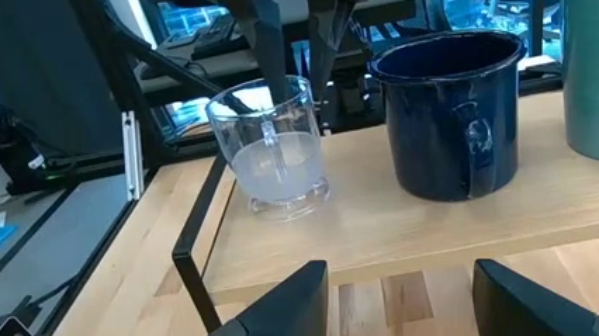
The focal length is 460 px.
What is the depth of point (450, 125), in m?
0.272
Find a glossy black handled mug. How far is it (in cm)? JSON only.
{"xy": [446, 89], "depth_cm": 26.1}
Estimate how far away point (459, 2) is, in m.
3.488
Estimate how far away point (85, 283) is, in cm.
56.1
